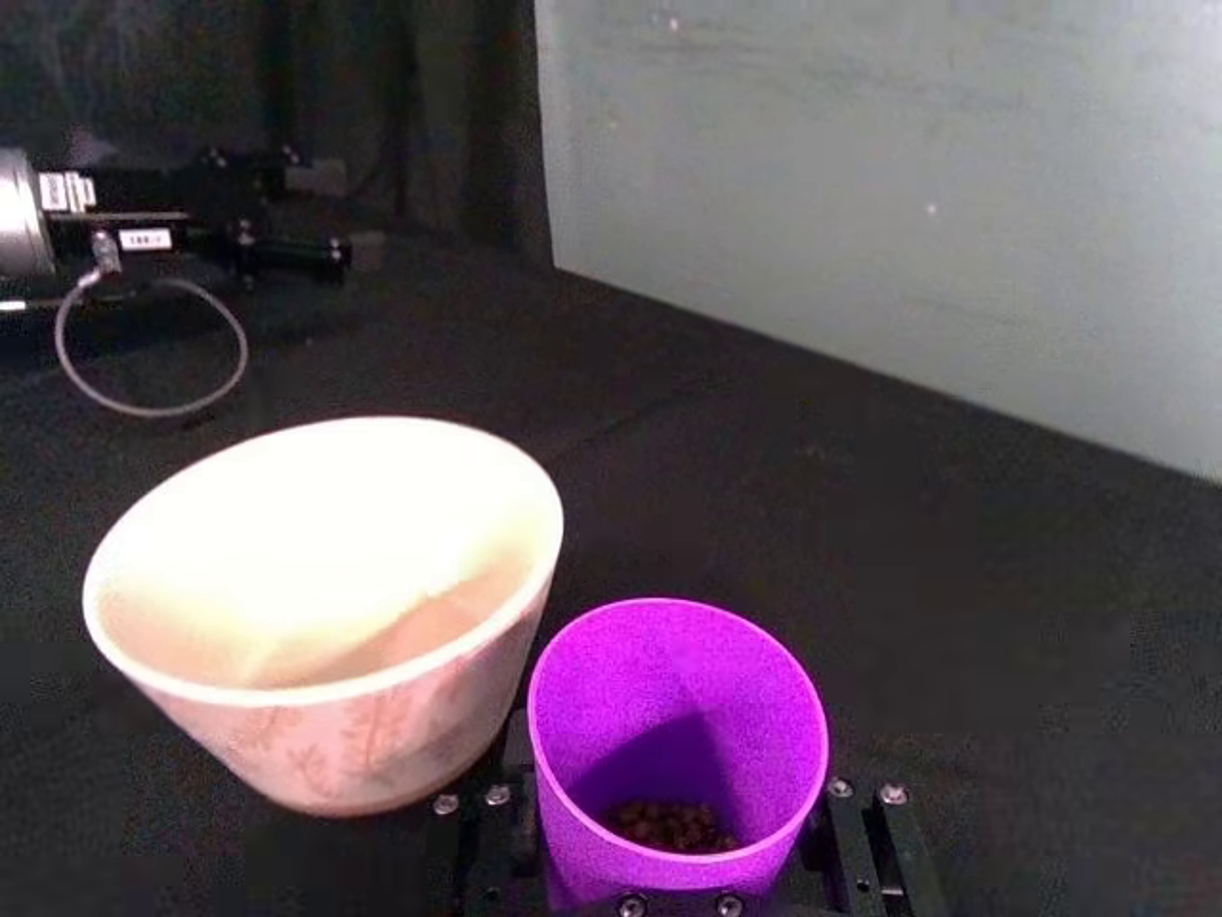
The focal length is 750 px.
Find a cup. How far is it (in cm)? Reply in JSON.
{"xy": [676, 738], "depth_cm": 16.9}
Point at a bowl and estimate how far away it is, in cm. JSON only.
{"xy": [323, 600], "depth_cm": 27.9}
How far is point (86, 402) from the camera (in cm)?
43.8
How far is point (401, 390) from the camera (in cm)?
46.5
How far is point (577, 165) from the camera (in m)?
0.973
